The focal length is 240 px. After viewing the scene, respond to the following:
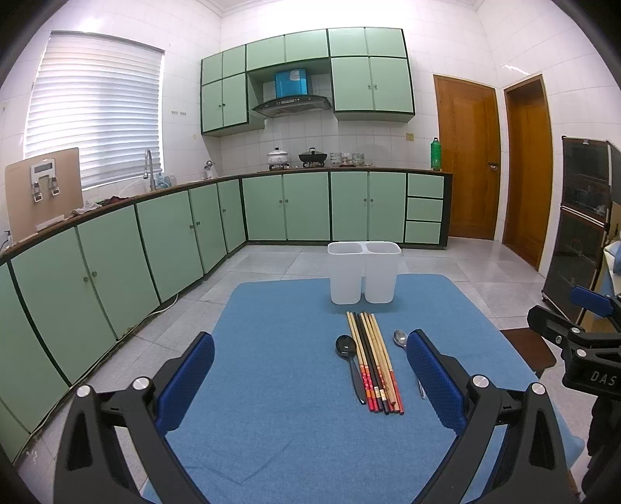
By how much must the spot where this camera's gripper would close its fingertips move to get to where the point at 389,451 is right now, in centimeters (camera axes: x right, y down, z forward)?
(9.4, 18.8, 7.5)

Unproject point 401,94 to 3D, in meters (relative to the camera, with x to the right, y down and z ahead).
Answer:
(0.869, -1.604, 1.709)

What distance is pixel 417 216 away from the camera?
81.81 inches

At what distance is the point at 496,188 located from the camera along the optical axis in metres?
2.17

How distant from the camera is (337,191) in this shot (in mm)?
2168

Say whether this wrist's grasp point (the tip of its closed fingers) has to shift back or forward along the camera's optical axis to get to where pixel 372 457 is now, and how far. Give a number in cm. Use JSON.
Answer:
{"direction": "forward", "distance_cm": 7.0}

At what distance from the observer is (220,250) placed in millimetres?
2024

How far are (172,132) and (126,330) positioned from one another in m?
1.93

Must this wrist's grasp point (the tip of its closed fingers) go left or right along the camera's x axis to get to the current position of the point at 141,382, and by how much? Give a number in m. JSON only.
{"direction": "left", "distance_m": 0.060}

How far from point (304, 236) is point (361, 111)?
139.5 cm

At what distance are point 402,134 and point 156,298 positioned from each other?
2798 millimetres

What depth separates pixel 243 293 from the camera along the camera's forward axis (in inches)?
22.87

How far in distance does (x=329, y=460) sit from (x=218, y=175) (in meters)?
3.11

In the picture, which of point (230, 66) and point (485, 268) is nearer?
point (485, 268)

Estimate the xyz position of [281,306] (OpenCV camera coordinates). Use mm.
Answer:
(-63, 96, 520)

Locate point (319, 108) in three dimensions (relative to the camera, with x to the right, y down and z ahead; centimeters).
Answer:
(10.4, -169.9, 220.3)

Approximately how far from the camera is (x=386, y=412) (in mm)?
257

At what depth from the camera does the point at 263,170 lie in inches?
107.95

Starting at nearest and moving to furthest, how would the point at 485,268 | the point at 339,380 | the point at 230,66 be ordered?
1. the point at 339,380
2. the point at 485,268
3. the point at 230,66

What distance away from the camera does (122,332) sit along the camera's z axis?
1.02m

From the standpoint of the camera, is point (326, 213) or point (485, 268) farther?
point (326, 213)

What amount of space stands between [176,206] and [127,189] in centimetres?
60.1

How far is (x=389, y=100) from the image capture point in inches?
69.73

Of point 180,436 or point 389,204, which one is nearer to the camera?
point 180,436

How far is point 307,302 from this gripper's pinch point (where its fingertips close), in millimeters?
402

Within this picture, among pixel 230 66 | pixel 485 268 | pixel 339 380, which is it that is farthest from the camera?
pixel 230 66

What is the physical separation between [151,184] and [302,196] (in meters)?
1.42
